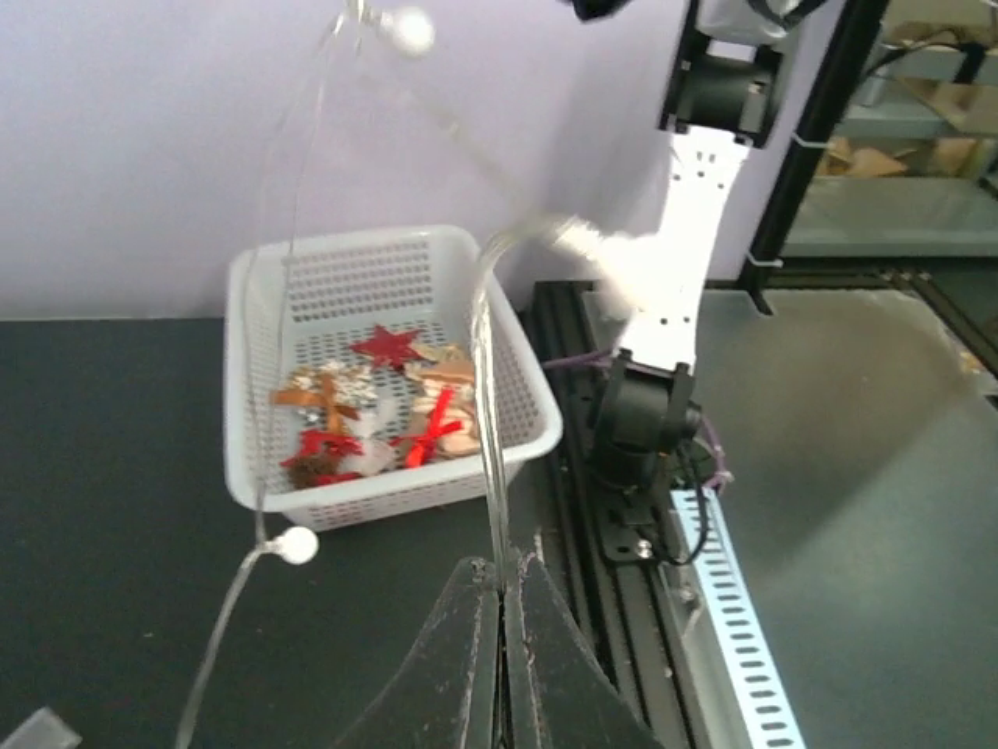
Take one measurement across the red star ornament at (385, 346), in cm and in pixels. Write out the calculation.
Actual span ≈ 6.6 cm
Endpoints: (353, 344), (410, 348)
Span in the image = √((410 - 353)² + (348 - 344)²) = 57 px
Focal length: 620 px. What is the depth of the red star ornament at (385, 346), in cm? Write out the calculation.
Depth = focal length · actual span / span in the image = 620 · 6.6 / 57 = 71.8 cm
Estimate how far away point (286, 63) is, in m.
0.604
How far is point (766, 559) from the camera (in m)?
0.543
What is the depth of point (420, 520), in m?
0.555
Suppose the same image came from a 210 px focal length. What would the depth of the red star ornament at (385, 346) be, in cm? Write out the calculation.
Depth = focal length · actual span / span in the image = 210 · 6.6 / 57 = 24.3 cm
